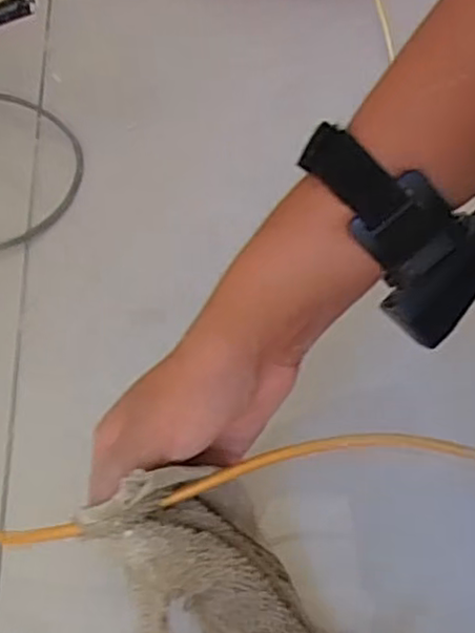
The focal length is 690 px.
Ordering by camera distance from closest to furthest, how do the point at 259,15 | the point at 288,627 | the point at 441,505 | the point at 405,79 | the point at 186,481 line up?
1. the point at 405,79
2. the point at 186,481
3. the point at 288,627
4. the point at 441,505
5. the point at 259,15

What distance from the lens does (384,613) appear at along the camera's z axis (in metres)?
0.393

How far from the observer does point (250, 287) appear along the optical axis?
11.76 inches

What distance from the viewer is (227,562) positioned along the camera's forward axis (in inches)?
11.95

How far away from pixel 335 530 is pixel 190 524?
0.472 ft

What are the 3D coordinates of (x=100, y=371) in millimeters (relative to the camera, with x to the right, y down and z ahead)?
(-92, 37, 458)

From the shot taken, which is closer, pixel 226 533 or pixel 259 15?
pixel 226 533

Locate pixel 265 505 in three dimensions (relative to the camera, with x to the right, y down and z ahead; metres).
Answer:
(0.017, 0.118, 0.421)

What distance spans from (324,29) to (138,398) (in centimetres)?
47.7

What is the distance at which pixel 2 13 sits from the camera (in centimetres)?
46.8

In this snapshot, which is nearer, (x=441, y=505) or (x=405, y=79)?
(x=405, y=79)

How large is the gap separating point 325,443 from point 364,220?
107 mm

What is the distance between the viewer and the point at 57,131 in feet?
1.831

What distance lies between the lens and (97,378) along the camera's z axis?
45.7cm

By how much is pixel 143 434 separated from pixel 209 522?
2.29 inches

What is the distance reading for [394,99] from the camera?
0.277m

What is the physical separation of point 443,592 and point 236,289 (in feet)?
0.756

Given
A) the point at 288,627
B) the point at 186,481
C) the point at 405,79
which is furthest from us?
the point at 288,627

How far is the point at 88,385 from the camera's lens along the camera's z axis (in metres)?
0.455

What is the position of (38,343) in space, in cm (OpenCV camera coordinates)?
(-13.7, 1.9, 46.7)

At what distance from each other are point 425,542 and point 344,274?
7.99 inches

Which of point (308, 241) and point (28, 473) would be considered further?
point (28, 473)

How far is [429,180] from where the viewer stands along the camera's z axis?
28.4 cm
